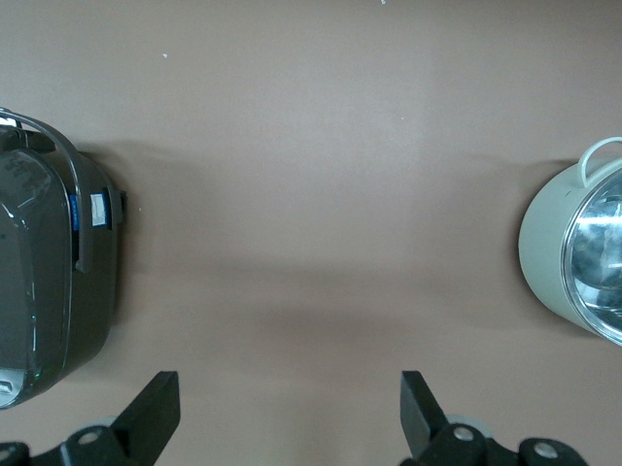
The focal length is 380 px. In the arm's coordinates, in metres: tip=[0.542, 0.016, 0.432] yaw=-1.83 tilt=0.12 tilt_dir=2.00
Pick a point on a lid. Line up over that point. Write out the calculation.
Lid: pixel (35, 235)
Going straight down, the gripper lands at: (332, 231)
Gap right in the image ≈ -0.346 m
Gap up in the image ≈ 0.024 m
Image right, in the arm's axes = (cos(yaw), sin(yaw)) = (cos(-1.83), sin(-1.83)) = (-0.256, -0.967)
Image up, in the arm's axes = (-sin(yaw), cos(yaw)) = (0.967, -0.256)
Move = gap right × image right + gap up × image up = -0.346 × (-0.256, -0.967) + 0.024 × (0.967, -0.256) = (0.112, 0.328) m
New position = tip + move = (0.542, 0.016) + (0.112, 0.328) = (0.654, 0.344) m
Distance to move = √(0.112² + 0.328²) = 0.347 m
Lined up already (within 0.02 m)? 0.347 ≥ 0.02, so no
